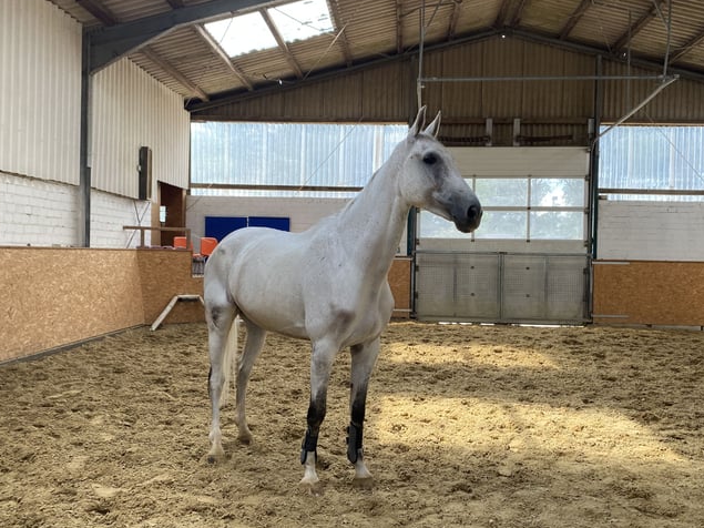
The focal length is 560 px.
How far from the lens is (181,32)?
9853mm

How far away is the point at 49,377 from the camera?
5515 millimetres

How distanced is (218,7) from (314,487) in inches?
310

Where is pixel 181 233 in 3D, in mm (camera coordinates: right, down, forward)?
(-4088, -730, 13514)

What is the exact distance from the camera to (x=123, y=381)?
552 centimetres

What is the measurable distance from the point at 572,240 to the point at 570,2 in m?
5.05

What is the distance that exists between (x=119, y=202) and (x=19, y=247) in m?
4.44

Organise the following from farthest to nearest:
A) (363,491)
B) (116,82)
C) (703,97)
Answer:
(703,97), (116,82), (363,491)

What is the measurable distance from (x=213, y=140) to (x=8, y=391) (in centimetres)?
1005

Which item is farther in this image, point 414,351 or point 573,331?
point 573,331

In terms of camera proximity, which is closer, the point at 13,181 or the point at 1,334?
the point at 1,334

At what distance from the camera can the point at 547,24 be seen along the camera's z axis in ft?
43.2

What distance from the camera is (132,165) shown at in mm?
10790

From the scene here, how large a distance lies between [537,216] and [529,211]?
0.22 meters

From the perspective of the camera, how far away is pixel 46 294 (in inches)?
260

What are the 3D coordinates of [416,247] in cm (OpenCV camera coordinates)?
(149, -37, 1300)

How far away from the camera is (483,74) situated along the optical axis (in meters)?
13.7

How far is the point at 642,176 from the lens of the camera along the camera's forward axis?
1335 centimetres

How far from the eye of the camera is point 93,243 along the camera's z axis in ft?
30.8

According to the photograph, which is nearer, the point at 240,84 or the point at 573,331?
the point at 573,331

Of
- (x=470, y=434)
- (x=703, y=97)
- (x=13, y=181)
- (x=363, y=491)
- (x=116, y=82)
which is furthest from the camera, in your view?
(x=703, y=97)

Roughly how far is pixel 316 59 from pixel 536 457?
1122 cm

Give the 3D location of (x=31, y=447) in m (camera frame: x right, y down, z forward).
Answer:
(-2.00, 1.15, 3.53)
